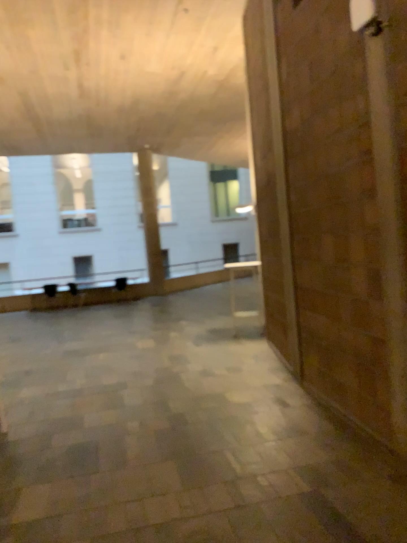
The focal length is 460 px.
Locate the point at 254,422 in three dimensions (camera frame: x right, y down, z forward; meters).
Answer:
(0.43, 1.30, 3.89)

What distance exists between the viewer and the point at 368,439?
11.1 ft

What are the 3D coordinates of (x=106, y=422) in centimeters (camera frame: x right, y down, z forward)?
(-89, 138, 415)

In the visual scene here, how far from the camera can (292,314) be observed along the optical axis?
16.0 feet

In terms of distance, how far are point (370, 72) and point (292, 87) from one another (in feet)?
4.84

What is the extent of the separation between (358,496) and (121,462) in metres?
1.66

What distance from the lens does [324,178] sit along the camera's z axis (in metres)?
3.78

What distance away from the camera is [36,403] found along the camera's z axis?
15.6 ft

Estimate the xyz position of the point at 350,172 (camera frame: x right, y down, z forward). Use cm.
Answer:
(106, -72, 333)

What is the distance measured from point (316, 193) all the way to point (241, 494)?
2.47 m

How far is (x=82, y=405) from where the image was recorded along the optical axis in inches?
182

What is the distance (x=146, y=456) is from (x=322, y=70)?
129 inches

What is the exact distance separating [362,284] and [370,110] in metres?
1.19

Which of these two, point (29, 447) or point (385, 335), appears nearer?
point (385, 335)

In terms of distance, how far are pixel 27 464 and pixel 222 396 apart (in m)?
1.90

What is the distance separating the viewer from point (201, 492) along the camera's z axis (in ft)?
9.48

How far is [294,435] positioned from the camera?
3.59m

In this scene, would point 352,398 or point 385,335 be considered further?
point 352,398

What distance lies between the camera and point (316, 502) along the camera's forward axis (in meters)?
2.68

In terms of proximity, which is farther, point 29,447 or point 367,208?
point 29,447

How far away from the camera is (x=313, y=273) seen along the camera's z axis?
4.21m
